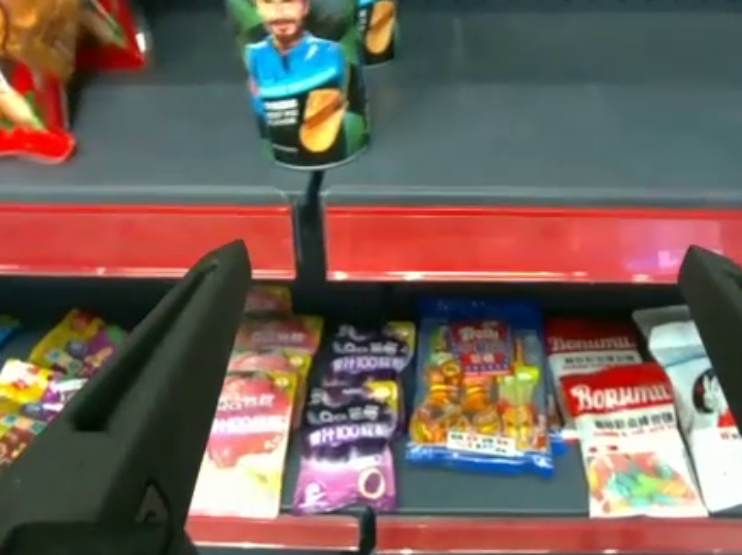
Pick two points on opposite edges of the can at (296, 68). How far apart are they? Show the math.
Physical span ≈ 6.1 cm
Edge pixels: (246, 72), (362, 65)
Apparent span = sqrt((362 - 246)^2 + (72 - 65)^2) = 116 px
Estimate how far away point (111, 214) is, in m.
0.31
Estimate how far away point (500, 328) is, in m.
0.72
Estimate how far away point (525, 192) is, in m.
0.30
